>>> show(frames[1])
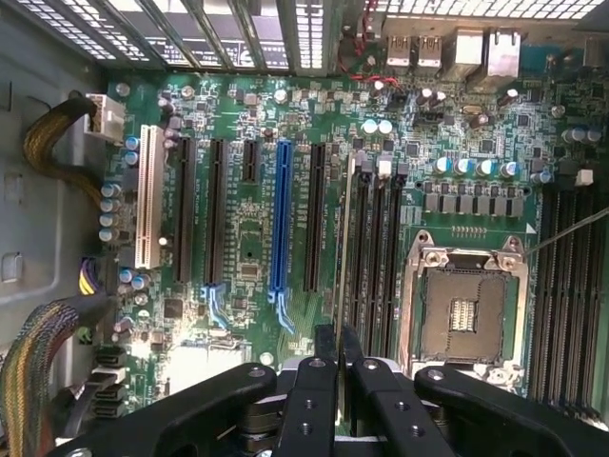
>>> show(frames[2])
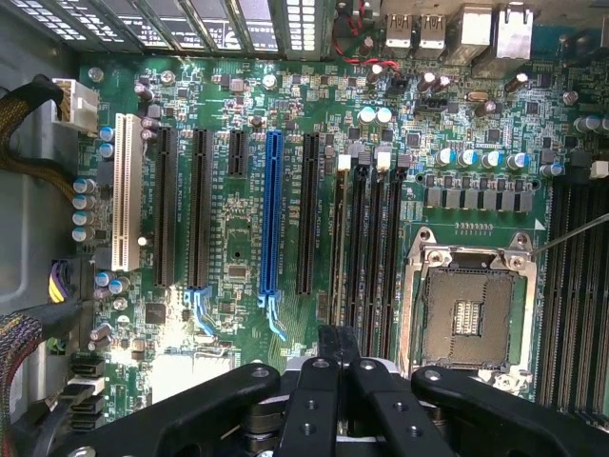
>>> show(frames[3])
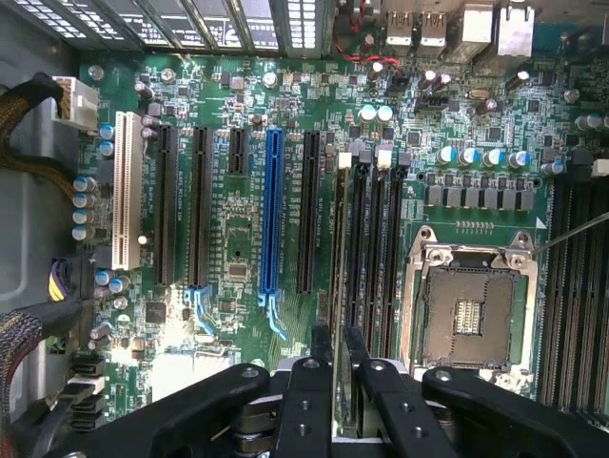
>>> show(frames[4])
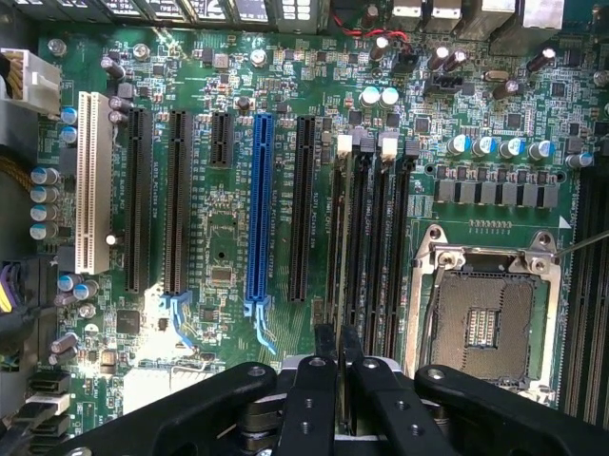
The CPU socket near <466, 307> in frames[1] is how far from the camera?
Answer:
Its depth is about 9.1 inches.
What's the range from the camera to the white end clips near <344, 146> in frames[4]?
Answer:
About 6.6 inches.
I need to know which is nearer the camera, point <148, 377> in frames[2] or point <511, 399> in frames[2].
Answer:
Point <511, 399> in frames[2] is nearer the lens.
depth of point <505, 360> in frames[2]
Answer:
Somewhere near 8.5 inches.
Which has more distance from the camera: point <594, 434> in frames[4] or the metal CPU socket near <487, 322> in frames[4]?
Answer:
It would be the metal CPU socket near <487, 322> in frames[4].
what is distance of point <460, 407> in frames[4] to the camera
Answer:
Maybe 3.7 inches.
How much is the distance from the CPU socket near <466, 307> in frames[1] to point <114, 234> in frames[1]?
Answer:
Estimated: 8.8 inches.
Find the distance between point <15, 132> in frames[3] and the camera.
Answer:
Roughly 6.8 inches.
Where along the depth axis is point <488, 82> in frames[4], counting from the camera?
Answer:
About 7.2 inches from the camera.
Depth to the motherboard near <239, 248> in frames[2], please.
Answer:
The camera is 8.5 inches from the motherboard near <239, 248> in frames[2].
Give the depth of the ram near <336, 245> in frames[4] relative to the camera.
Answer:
It's 7.3 inches away.
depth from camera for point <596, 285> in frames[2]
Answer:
Depth: 8.4 inches.
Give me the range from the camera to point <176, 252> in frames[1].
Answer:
Around 8.8 inches.
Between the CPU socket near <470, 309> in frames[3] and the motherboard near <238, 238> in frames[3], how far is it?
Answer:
It comes to 5.5 inches.
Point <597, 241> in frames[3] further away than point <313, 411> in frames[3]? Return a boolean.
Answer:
true
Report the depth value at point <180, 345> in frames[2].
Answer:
The camera is 8.6 inches from point <180, 345> in frames[2].
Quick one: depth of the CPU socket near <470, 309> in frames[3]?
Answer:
Looks like 8.4 inches.
